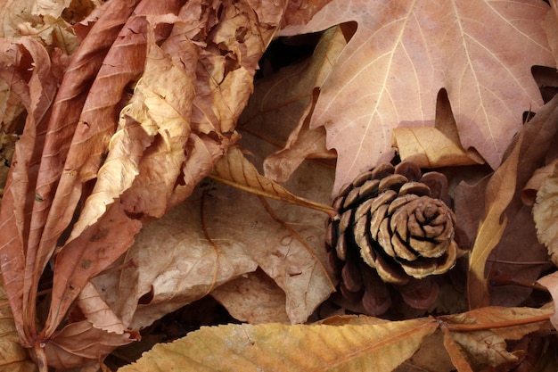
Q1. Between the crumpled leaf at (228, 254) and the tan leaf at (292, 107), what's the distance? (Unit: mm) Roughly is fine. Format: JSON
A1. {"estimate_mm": 69}

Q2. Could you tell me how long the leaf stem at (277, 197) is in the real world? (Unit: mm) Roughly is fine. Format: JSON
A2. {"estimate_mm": 53}

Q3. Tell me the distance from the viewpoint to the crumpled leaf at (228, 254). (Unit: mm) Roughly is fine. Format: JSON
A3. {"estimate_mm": 404}

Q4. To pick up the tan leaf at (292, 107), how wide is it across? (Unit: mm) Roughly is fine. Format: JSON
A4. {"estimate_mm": 33}

